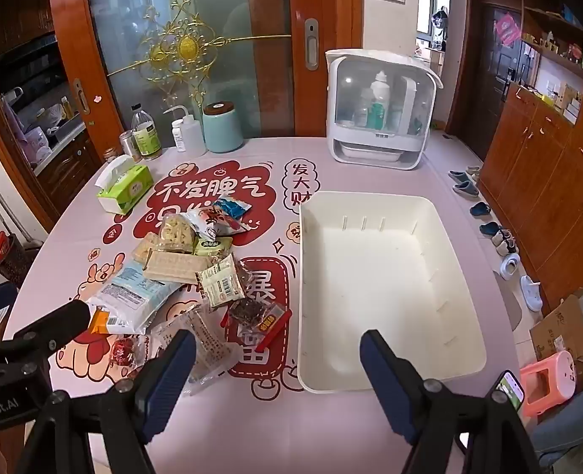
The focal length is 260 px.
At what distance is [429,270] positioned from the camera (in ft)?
1.355

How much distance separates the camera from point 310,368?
1.017ft

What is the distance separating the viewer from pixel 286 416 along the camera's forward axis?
0.901 ft

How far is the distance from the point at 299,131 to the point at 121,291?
2.231 ft

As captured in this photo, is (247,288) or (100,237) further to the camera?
(100,237)

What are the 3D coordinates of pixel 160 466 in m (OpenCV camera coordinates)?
(-0.175, 0.305, 0.208)

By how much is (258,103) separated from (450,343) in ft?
2.633

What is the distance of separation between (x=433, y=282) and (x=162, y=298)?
452mm

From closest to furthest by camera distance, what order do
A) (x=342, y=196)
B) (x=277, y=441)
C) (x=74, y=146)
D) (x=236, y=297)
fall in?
(x=277, y=441) < (x=236, y=297) < (x=342, y=196) < (x=74, y=146)

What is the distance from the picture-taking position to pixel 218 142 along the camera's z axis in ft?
2.249

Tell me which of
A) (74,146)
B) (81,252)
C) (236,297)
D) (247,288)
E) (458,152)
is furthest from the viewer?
(458,152)

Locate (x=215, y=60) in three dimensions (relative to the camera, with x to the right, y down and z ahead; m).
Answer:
(-0.211, -0.527, 0.606)

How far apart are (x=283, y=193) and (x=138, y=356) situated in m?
0.438

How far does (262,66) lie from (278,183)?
38.9cm

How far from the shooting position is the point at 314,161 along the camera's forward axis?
2.180 ft

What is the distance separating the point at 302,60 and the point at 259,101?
19.5cm

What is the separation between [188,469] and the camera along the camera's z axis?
211 millimetres

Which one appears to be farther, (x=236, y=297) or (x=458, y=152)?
(x=458, y=152)

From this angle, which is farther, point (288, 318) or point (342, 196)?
point (342, 196)

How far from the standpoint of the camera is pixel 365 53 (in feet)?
1.511

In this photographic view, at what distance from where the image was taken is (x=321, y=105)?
2.312ft

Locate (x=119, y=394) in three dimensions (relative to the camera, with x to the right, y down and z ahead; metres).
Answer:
(-0.058, 0.052, 0.061)

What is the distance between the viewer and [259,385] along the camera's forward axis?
0.303m
